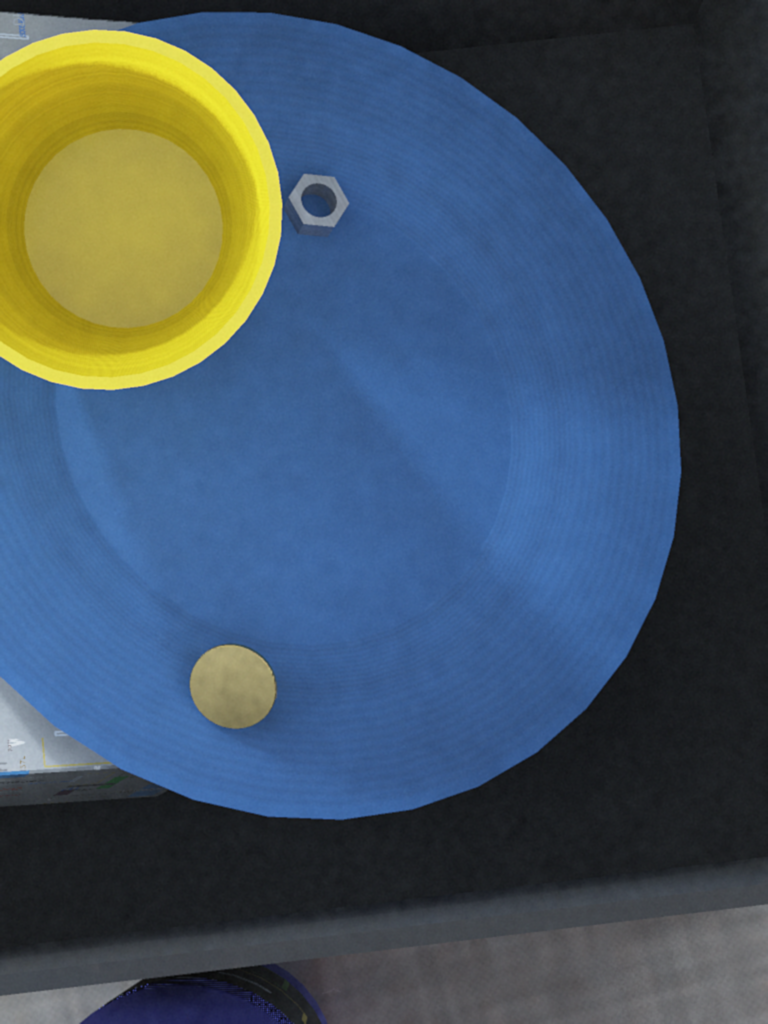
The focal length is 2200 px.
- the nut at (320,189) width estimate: 0.015 m
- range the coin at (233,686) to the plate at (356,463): 0.086 m
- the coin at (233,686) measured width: 0.024 m
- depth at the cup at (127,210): 0.616 m
